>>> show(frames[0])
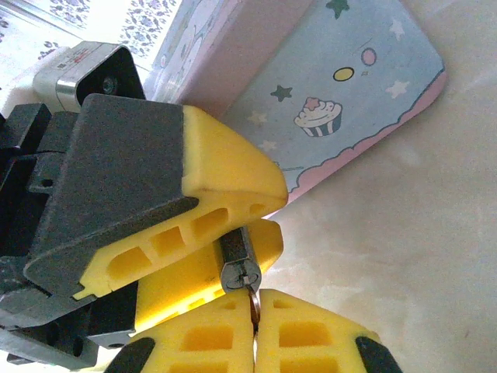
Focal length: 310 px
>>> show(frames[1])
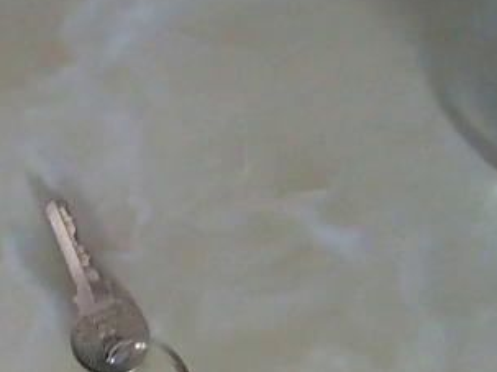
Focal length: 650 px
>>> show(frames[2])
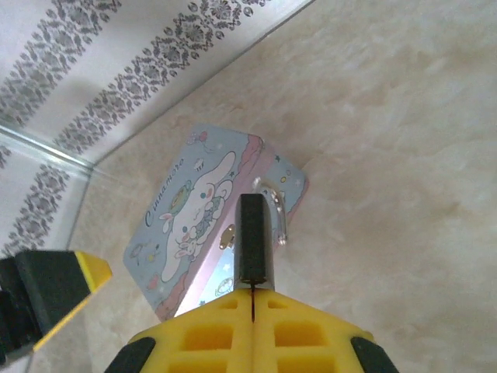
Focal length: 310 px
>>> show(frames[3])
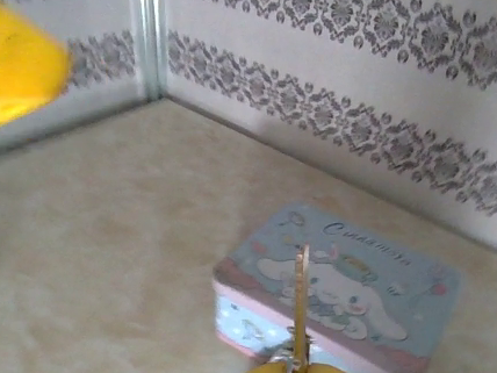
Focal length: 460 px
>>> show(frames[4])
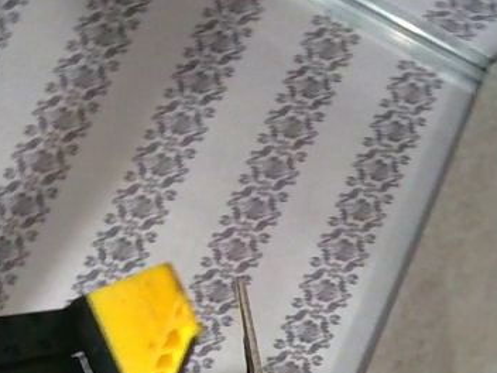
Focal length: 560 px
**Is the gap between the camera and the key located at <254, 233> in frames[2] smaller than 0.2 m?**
Yes

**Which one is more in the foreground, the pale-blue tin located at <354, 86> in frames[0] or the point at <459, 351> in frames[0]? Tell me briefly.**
It looks like the point at <459, 351> in frames[0] is nearer.

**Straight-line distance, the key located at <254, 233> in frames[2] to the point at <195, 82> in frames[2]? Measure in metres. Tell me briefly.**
Roughly 0.525 m in a straight line.

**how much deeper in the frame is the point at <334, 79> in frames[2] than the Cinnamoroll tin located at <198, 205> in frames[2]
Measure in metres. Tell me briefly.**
Around 0.056 m, I think.

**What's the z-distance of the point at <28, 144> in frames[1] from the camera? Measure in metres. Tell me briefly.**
Looks like 0.137 m.

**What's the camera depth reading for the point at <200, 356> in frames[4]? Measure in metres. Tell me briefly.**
0.709 m or so.

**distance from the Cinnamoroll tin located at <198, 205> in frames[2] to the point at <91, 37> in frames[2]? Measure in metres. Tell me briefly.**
It's about 0.404 m.

